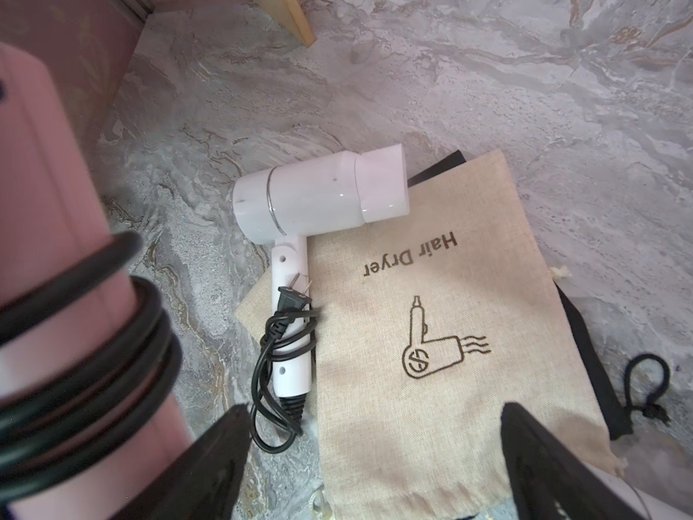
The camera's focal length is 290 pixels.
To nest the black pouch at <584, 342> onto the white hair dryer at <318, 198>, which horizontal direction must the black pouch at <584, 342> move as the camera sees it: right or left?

left

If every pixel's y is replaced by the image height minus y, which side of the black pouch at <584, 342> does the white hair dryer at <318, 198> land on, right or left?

left

